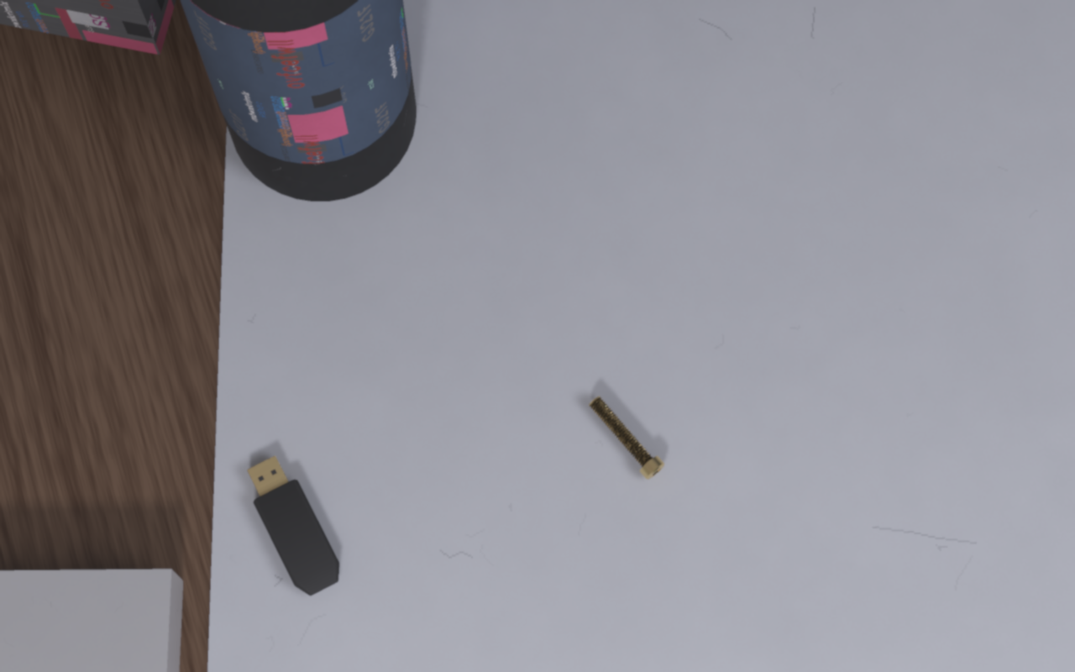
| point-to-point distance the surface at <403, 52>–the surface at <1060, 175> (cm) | 27.1 |
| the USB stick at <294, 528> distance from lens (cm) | 70.9 |
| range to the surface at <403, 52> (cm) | 69.6 |
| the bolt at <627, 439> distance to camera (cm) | 72.1 |
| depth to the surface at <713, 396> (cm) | 73.4 |
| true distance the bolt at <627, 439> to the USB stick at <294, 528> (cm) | 13.0 |
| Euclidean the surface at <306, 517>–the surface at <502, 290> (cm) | 11.8 |
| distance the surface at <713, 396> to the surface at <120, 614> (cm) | 23.7 |
